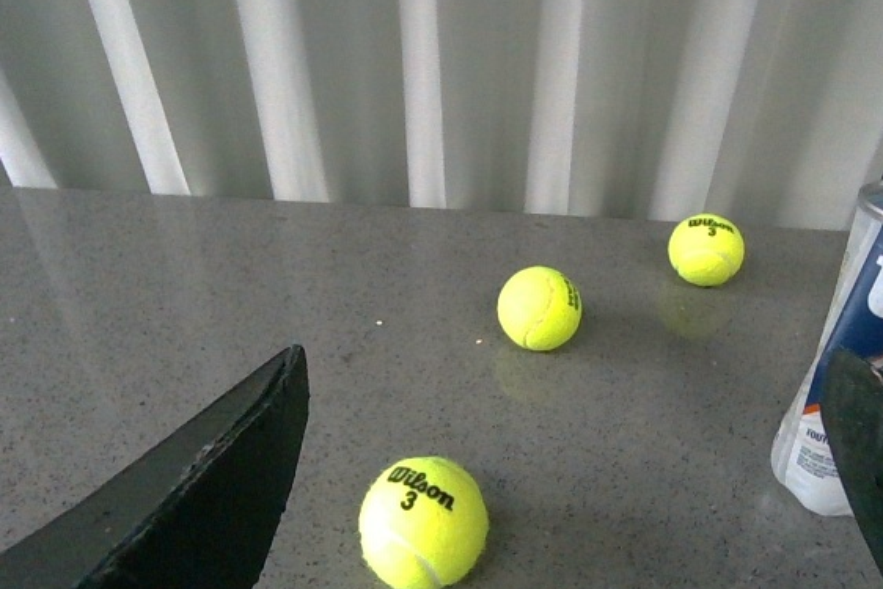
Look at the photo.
Along where the gripper points, the separation between its tips and the can at column 880, row 333 is 17.0 cm.
The lateral correction needed for the can at column 880, row 333 is to the right.
